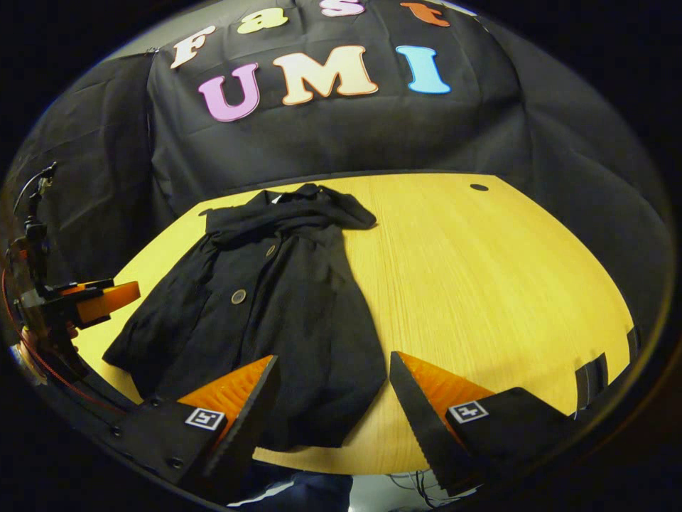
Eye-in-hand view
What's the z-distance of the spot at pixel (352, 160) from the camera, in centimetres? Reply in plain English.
Roughly 85.7 cm from the viewpoint.

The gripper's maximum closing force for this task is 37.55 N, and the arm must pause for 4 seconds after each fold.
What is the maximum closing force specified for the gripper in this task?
The specified maximum closing force is 37.55 N.

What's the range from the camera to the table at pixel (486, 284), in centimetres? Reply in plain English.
25.8 cm from the camera.

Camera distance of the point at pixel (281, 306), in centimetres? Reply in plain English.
Estimated at 24.9 cm.

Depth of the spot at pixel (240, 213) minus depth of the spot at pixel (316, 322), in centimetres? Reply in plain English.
By about 18.7 cm.

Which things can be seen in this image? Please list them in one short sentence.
The image shows a black garment on a wooden table, colourful letters on a dark curtain, and gripper jaws with orange parts.

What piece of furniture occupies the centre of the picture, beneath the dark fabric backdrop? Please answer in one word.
Table

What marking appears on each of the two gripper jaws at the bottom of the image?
Each jaw bears a square black-and-white fiducial marker.

